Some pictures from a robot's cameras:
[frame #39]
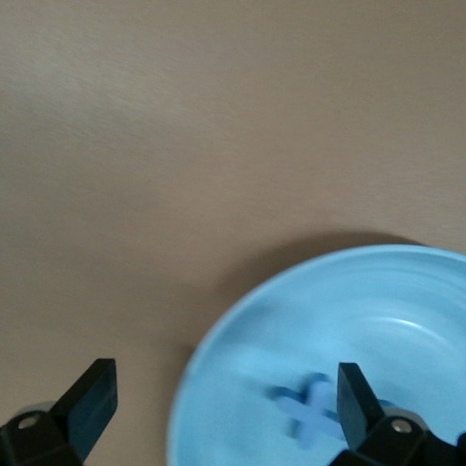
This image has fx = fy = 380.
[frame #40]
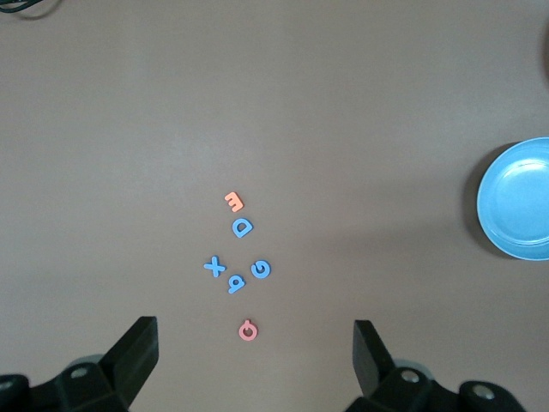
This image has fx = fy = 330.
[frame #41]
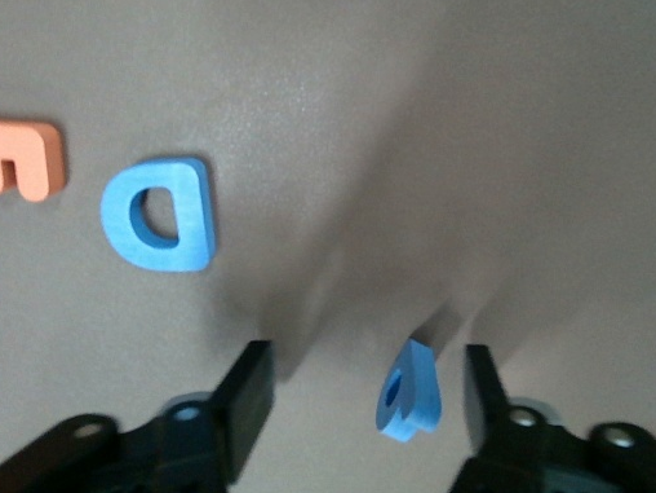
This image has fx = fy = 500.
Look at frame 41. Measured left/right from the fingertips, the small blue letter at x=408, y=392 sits 0.013 m right.
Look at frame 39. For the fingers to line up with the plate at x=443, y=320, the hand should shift 0.103 m right.
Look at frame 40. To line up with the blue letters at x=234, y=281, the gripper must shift left.
